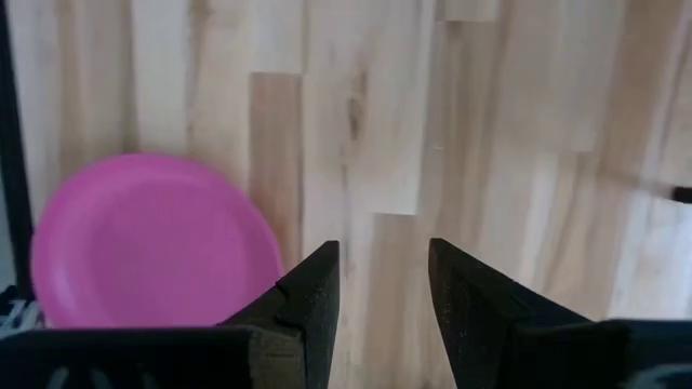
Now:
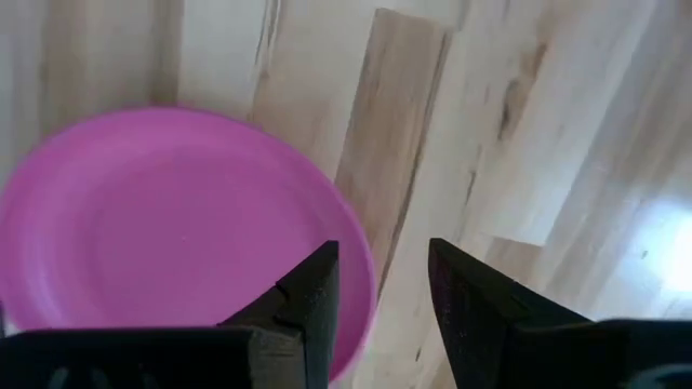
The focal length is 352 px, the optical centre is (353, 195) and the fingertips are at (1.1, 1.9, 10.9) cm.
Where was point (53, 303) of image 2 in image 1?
[76, 309]
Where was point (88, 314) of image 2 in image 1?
[99, 317]
